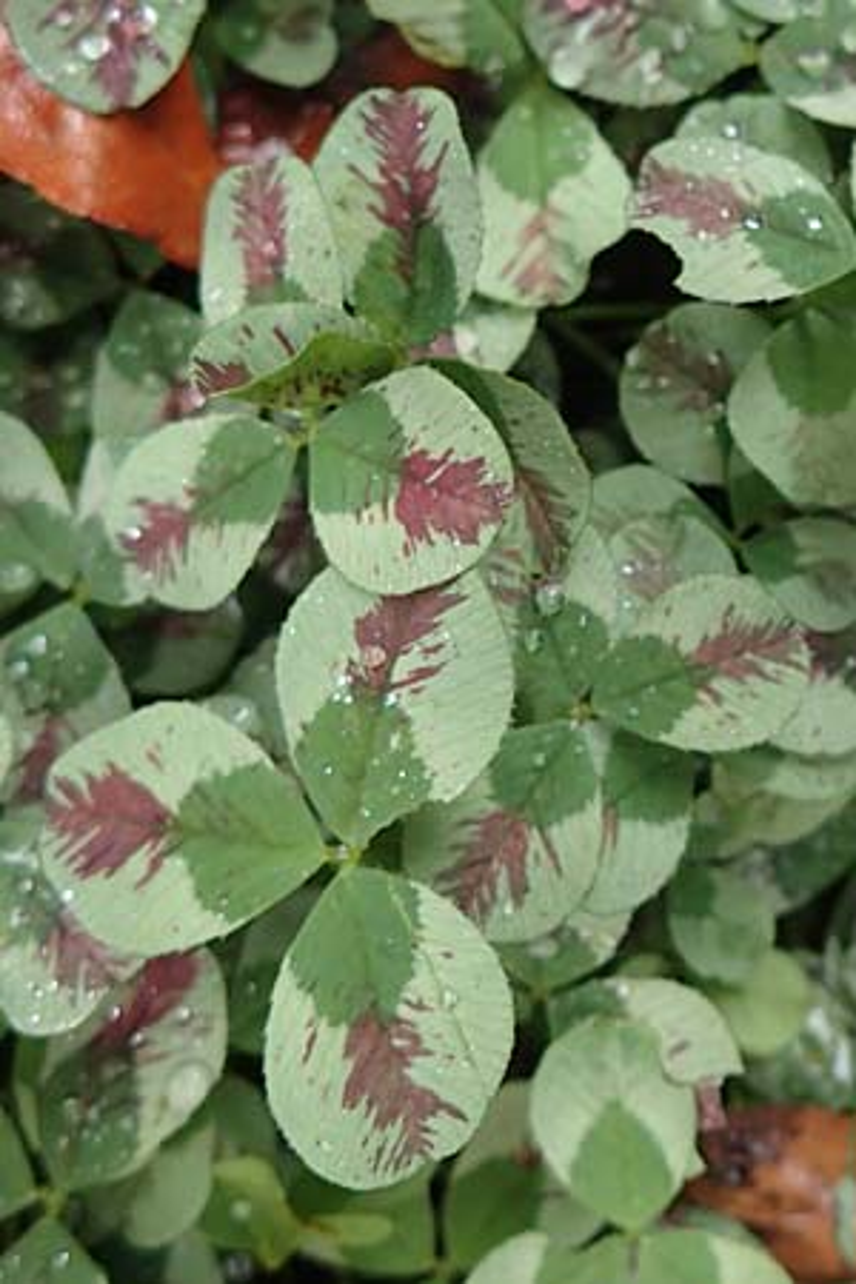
Prompt: What's the distance from my viewpoint to the small green leaflet at (386, 1031)?
(A) 19 cm
(B) 31 cm
(C) 51 cm
(D) 82 cm
Response: (A) 19 cm

